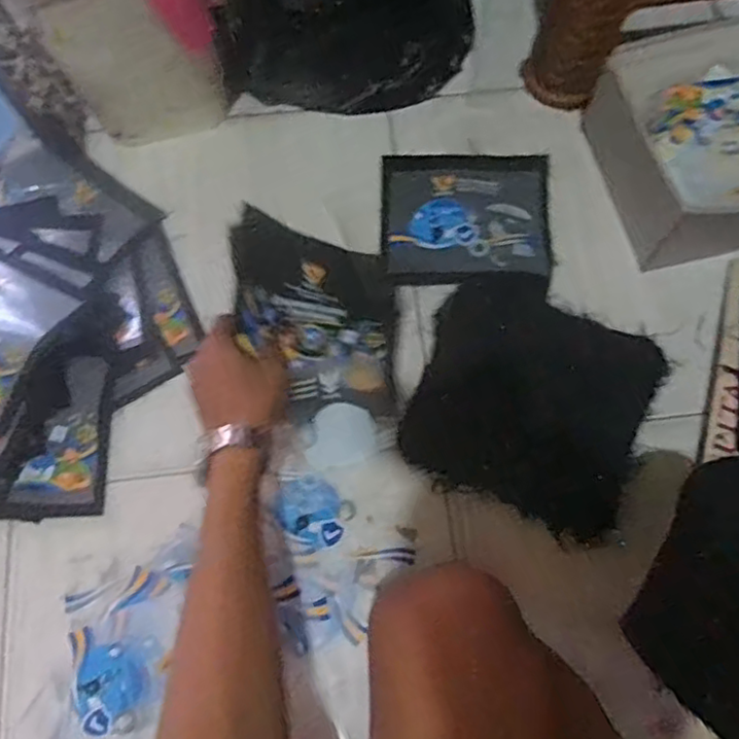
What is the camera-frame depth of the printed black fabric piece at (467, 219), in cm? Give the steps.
Opposite edges: (380, 217), (549, 217)
Physical size across the line of sight ≈ 17.4 cm
Size in pixels = 549 - 380 = 169 px
Focal length ≈ 670 px
Distance from the camera = focal length * physical size / size in pixels = 670 * 17.4 / 169 = 69.0 cm
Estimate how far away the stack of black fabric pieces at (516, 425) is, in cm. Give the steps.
Opposite edges: (542, 278), (469, 491)
Physical size across the line of sight ≈ 20.7 cm
Size in pixels = sqrt((542 - 469)^2 + (491 - 278)^2) = 225 px
Distance from the camera = focal length * physical size / size in pixels = 670 * 20.7 / 225 = 61.6 cm
